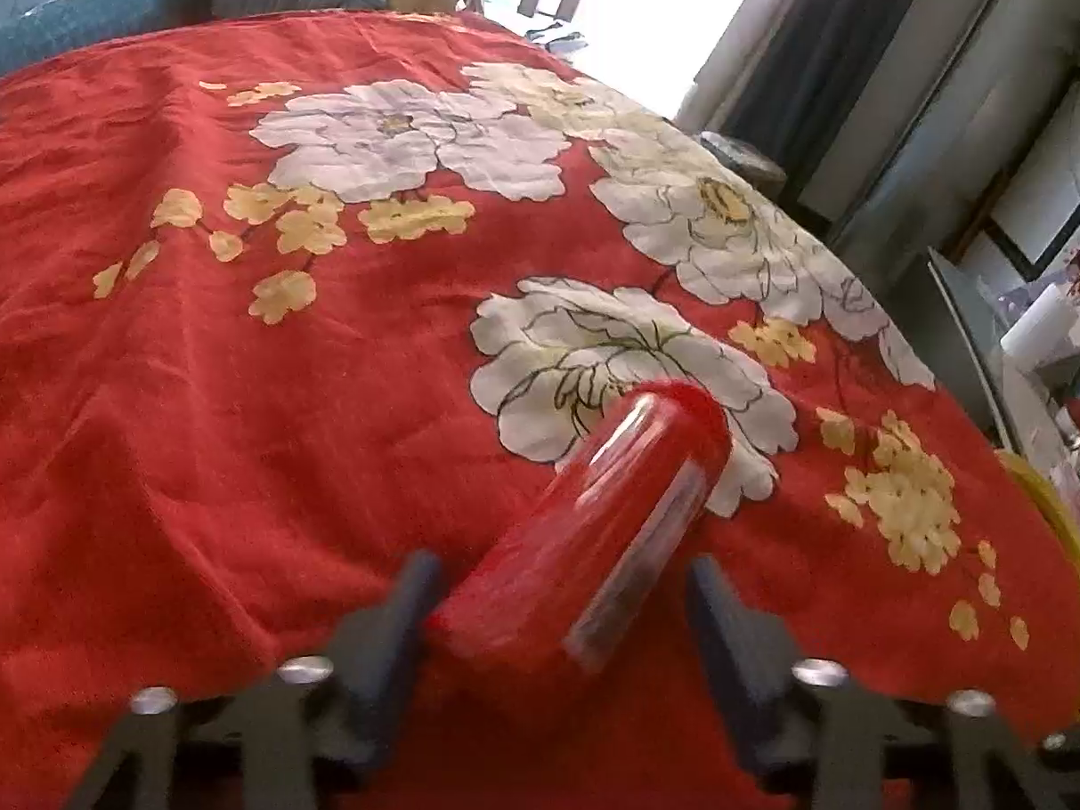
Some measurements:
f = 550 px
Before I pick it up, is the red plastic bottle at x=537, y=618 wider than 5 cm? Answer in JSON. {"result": false}
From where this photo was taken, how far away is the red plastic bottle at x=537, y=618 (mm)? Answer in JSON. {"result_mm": 96}
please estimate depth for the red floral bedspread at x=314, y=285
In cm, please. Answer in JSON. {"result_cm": 15.5}
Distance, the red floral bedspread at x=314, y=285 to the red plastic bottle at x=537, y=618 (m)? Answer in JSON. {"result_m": 0.124}
